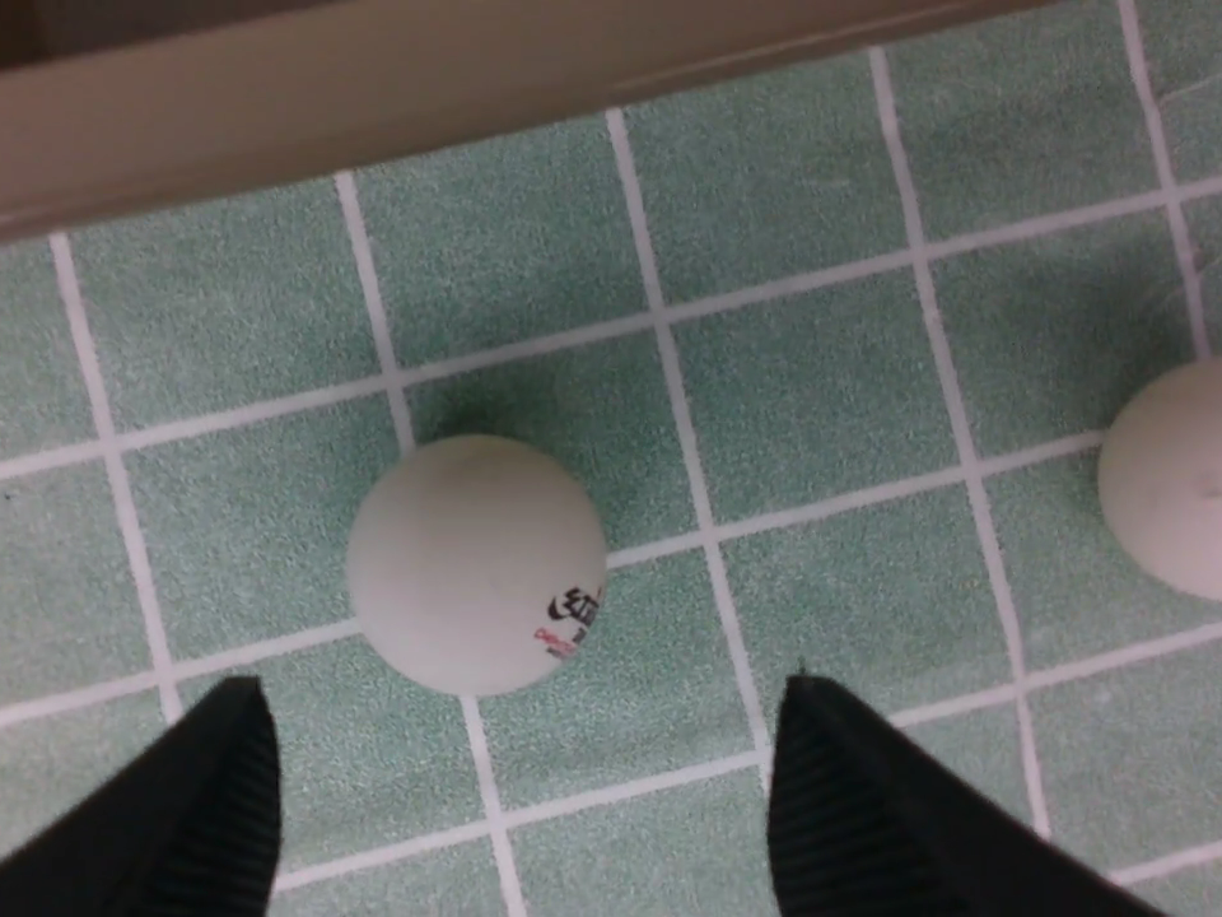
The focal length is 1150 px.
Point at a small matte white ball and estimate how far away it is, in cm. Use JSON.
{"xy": [475, 543], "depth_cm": 16.3}
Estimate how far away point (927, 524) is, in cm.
20.8
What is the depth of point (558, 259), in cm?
20.1
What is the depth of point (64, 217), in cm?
10.6
